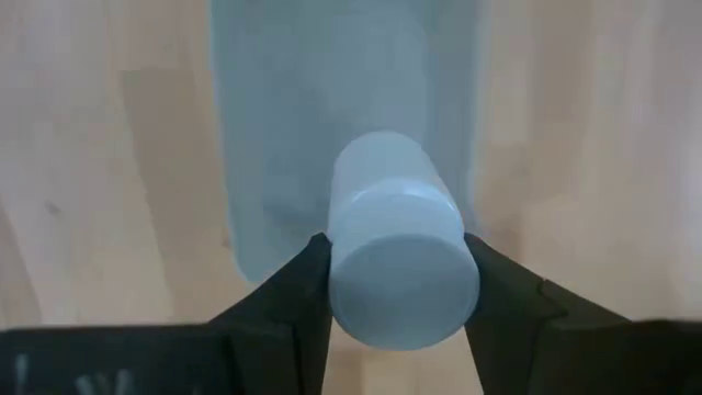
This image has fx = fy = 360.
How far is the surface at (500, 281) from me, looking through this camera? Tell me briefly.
The depth of the surface at (500, 281) is 3.0 inches.
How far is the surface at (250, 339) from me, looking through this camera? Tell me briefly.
The depth of the surface at (250, 339) is 1.8 inches.
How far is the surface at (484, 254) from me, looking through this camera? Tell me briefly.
The depth of the surface at (484, 254) is 3.5 inches.
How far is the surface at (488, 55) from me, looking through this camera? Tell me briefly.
The depth of the surface at (488, 55) is 10.0 inches.
